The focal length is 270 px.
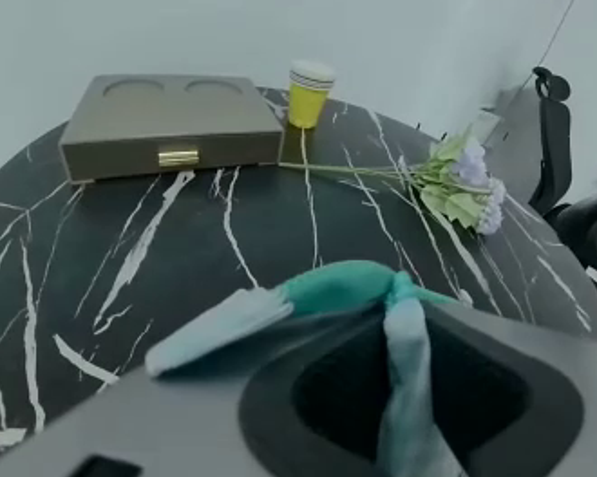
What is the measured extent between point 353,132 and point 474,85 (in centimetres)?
88.7

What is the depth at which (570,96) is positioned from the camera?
0.822m

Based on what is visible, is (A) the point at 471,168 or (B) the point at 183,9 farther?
(B) the point at 183,9

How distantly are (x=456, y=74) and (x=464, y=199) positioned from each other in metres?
0.807

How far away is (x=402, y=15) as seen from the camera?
54.7 centimetres

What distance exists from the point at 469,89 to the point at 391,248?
1.043 meters

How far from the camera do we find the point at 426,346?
0.092 metres

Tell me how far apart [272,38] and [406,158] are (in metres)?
0.363

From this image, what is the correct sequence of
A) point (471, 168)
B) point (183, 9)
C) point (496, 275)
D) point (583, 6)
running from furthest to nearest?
point (583, 6) → point (183, 9) → point (471, 168) → point (496, 275)

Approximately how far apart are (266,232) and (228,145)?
0.112 metres

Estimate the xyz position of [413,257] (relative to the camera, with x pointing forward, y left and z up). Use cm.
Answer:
(28.2, -12.1, -2.4)

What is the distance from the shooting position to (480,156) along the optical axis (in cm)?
29.5

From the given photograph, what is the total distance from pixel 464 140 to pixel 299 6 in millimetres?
432

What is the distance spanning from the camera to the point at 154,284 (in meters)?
0.225

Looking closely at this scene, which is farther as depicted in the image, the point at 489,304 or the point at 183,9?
the point at 183,9

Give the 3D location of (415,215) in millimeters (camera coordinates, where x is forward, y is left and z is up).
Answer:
(328, -147, 25)

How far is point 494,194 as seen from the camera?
0.302 meters

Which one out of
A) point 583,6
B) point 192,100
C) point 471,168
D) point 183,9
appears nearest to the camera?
point 471,168

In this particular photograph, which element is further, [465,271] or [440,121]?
[440,121]

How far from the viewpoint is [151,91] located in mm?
331

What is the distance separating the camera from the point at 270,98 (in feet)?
1.640

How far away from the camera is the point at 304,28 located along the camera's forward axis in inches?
18.88

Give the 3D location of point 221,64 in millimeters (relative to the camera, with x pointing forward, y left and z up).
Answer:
(468, 166, 315)
